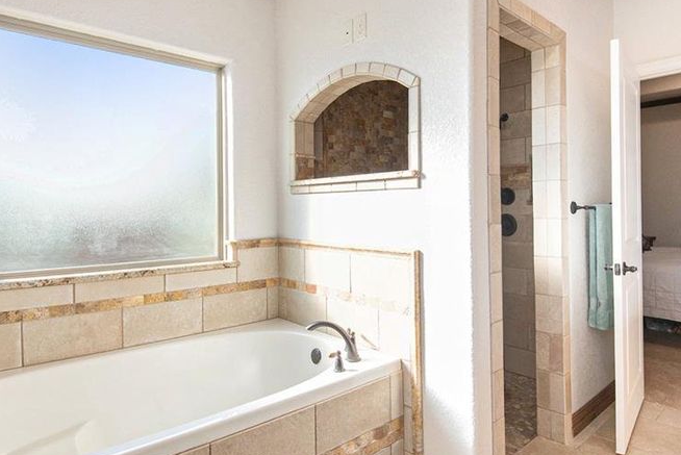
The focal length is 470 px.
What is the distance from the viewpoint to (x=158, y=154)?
2.57m

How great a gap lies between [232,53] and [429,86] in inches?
52.1

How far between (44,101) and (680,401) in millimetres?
3835

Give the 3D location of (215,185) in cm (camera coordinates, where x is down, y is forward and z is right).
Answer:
(-25, 276, -72)

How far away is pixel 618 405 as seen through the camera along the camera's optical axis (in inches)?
87.3

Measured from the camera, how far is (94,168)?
2.36 meters

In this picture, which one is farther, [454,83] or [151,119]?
[151,119]

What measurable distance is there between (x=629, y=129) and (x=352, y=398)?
77.8 inches

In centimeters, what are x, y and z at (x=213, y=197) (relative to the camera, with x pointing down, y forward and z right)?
(-18, 276, -73)

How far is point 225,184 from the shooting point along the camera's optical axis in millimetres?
2757

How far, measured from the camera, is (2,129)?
6.97ft

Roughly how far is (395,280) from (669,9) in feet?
7.53

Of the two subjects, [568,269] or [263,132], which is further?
[263,132]

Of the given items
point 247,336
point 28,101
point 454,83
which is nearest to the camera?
point 454,83

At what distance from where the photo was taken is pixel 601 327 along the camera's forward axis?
2493 mm

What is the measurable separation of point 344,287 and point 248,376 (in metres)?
0.72

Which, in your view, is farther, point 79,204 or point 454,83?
point 79,204

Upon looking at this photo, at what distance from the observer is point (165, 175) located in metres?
2.59

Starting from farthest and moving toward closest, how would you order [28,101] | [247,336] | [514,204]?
[514,204] > [247,336] > [28,101]

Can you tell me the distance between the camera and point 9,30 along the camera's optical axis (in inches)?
83.6

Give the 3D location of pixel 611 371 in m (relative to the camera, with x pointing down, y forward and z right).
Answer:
(0.89, 2.87, 1.69)

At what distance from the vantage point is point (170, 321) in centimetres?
251

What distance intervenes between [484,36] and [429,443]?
1700mm
